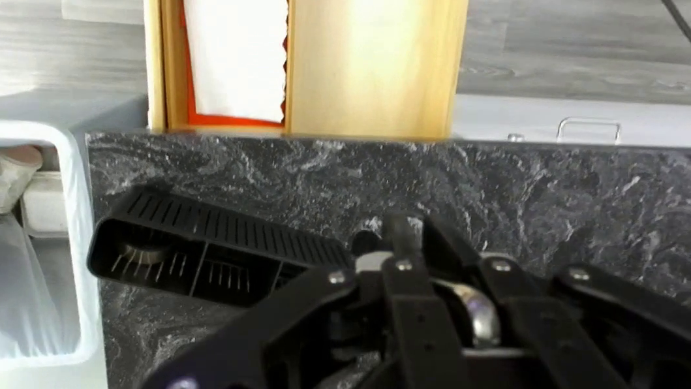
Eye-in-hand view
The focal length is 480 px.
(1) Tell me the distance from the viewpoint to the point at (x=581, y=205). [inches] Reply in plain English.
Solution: In camera coordinates, the point at (x=581, y=205) has a depth of 25.0 inches.
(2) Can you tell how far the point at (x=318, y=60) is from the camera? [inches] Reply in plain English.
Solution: The image puts the point at (x=318, y=60) at a depth of 26.1 inches.
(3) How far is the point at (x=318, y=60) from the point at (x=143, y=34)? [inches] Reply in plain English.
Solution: The straight-line distance between the point at (x=318, y=60) and the point at (x=143, y=34) is 31.3 inches.
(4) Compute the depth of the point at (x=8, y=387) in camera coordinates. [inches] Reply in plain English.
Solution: The point at (x=8, y=387) has a depth from the camera of 35.5 inches.
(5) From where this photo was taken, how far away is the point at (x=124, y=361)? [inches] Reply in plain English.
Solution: The point at (x=124, y=361) lies at roughly 22.6 inches from the camera.
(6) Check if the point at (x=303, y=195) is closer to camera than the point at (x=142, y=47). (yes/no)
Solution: yes
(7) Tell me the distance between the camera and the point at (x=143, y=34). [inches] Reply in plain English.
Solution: The point at (x=143, y=34) appears at a camera distance of 49.0 inches.
